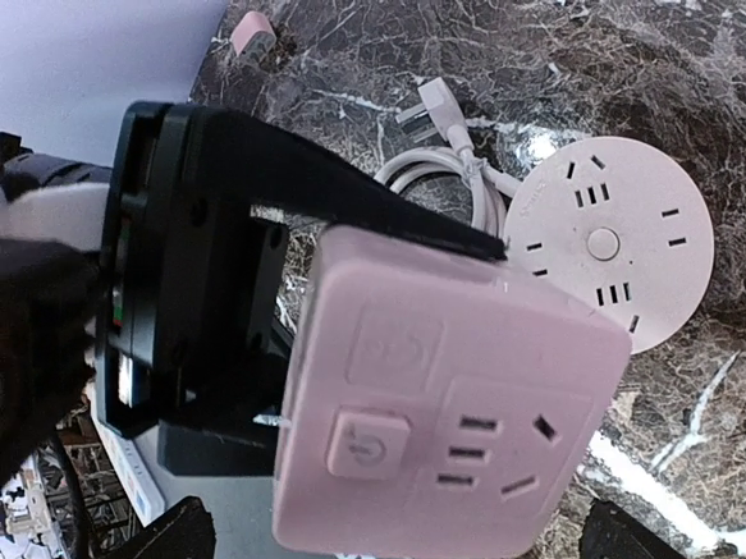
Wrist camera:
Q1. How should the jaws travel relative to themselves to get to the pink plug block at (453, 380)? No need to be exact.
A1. 0 in to the right; 2 in up; 0 in back.

